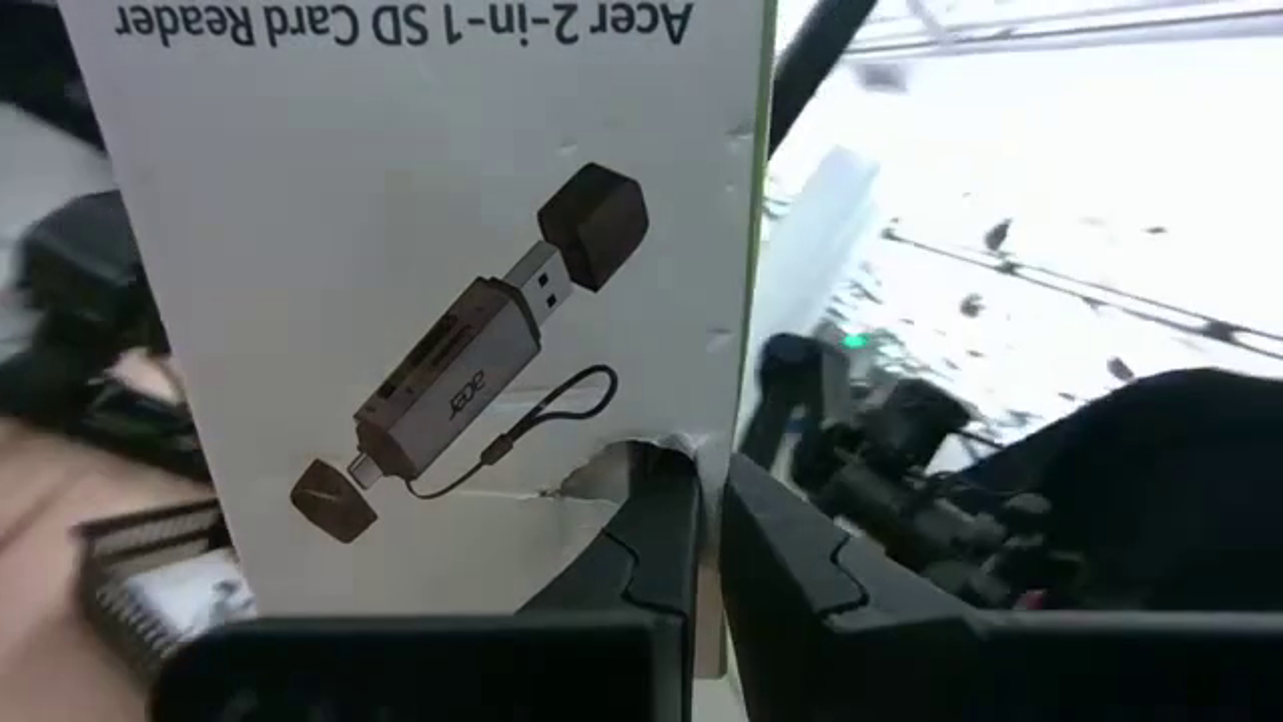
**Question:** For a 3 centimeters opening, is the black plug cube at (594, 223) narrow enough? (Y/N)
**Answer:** Y

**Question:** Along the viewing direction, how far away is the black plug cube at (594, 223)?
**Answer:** around 9.0 centimeters

